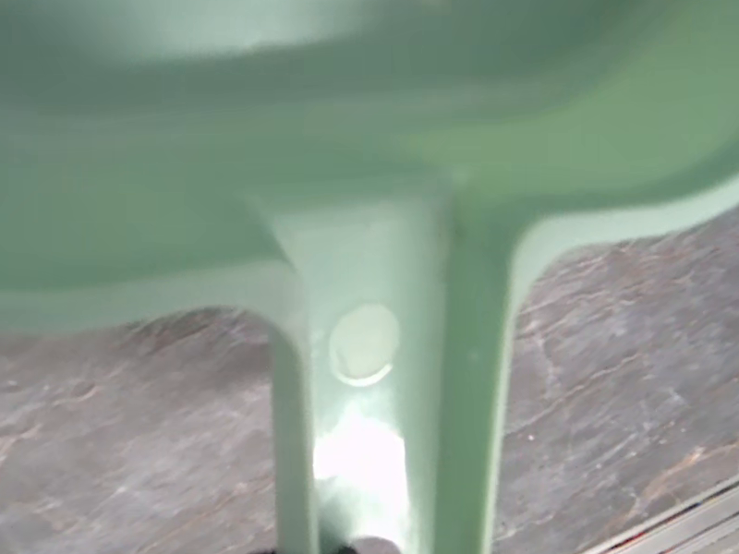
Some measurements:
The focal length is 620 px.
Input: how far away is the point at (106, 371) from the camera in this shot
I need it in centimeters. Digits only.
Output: 10.5
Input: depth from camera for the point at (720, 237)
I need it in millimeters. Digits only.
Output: 162
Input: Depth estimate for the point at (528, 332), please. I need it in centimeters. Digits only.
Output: 15.1
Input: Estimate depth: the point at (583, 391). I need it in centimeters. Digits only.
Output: 17.8
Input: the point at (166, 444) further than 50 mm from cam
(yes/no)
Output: Yes
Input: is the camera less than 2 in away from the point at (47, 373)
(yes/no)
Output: No
